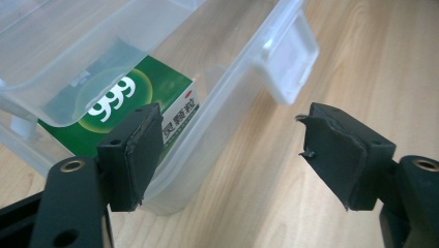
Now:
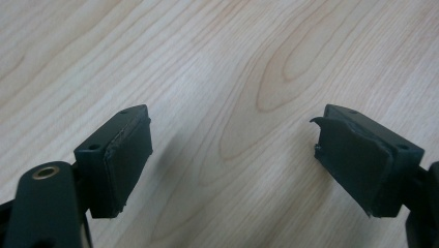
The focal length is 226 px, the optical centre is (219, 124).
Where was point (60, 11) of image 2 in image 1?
out of view
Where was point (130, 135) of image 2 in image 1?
on the gripper
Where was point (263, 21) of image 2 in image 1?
out of view
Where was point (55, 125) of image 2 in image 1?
out of view
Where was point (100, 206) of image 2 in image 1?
on the gripper
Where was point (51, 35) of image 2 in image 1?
out of view
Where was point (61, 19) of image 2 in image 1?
out of view
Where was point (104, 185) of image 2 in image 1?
on the gripper
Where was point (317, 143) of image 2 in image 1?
on the gripper
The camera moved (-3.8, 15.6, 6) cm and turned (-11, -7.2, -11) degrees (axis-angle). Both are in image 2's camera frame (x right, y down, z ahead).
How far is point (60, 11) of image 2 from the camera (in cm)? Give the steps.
Match in image 1: out of view, so can't triangulate
Depth ≈ 14.3 cm
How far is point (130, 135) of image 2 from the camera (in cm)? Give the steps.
Match in image 1: it moves with the camera, so can't triangulate
Depth ≈ 7.7 cm
